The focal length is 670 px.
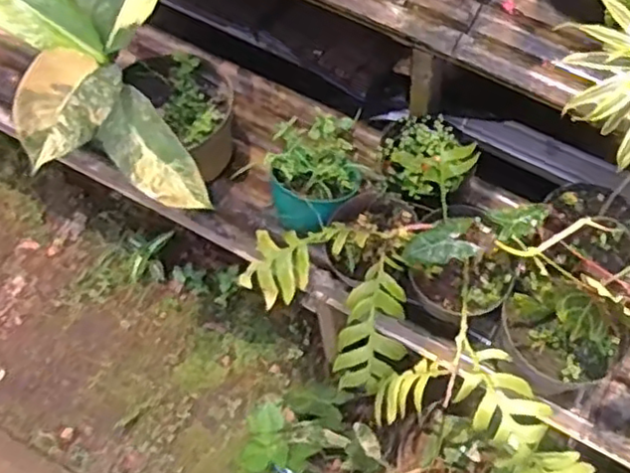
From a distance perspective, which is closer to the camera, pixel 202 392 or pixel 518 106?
pixel 518 106

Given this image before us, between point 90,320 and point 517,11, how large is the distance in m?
1.172

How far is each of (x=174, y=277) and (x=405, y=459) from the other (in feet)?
2.225

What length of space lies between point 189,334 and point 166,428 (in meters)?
0.207

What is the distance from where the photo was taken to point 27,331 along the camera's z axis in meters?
1.668

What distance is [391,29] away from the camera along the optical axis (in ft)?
3.489

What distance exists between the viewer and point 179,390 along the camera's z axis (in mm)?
1552

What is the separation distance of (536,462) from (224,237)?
2.113ft

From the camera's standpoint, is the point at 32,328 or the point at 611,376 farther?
the point at 32,328

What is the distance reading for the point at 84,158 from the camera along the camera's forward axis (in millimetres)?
1316

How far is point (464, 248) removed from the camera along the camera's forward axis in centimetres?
91.9

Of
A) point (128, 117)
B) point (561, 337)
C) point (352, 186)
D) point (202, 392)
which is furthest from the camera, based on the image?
point (202, 392)

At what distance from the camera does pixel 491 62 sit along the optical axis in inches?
38.97

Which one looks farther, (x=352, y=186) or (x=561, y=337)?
(x=352, y=186)

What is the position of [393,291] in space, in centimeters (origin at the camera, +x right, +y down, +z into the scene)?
(12.9, 8.6, 106.5)

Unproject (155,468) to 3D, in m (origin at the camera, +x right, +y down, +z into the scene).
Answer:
(-0.311, 0.468, 1.506)

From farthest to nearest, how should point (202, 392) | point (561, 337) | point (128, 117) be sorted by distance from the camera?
point (202, 392)
point (128, 117)
point (561, 337)

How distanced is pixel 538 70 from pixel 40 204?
4.311 ft

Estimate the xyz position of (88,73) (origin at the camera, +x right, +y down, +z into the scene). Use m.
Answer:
(-0.315, -0.238, 1.012)

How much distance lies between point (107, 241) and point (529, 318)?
112.2 centimetres

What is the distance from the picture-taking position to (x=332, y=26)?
1.337m

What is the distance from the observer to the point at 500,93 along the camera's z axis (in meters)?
1.250

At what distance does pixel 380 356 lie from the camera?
1.062 metres
